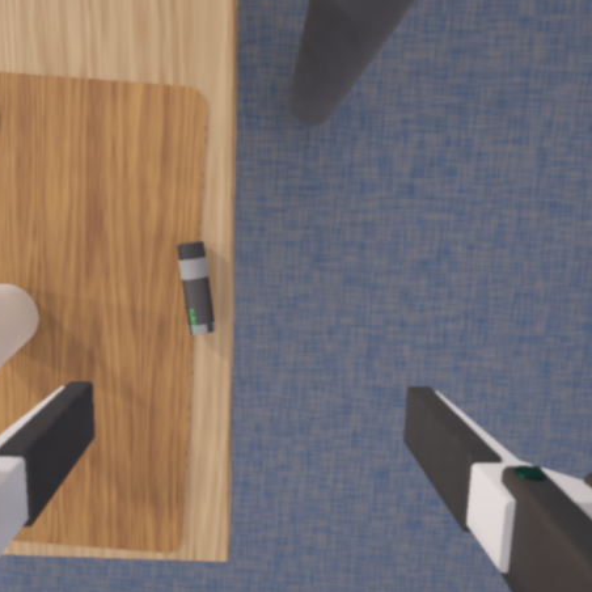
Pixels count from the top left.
tcp to the battery @ (x=195, y=287) along the approach axis, how far
Report lengths in metres. Use a full sentence. Looking down the gripper's axis, the fingertips are behind the battery @ (x=195, y=287) by 0.265 m.
need the TCP aimed at point (x=72, y=75), camera frame up or down? Use a full sentence. The gripper, to aim squarely at point (x=72, y=75), must move in the image up.
Relative to the gripper, where exactly is point (x=173, y=41): left/right, above/below, ahead/behind in metres? Use a full sentence. In the end effector's own frame, reaching point (x=173, y=41) takes a move of 0.058 m left, 0.174 m up and 0.286 m forward.
What is the depth gap between the gripper fingertips and point (x=72, y=75), along the approach direction only in metres? Use a full sentence. Measured along the approach axis, the fingertips are short of point (x=72, y=75) by 0.288 m.
teleop check: sideways distance from claw to the battery @ (x=195, y=287) in metres? Use a full sentence. The lateral offset of the battery @ (x=195, y=287) from the gripper fingertips is 0.043 m left.
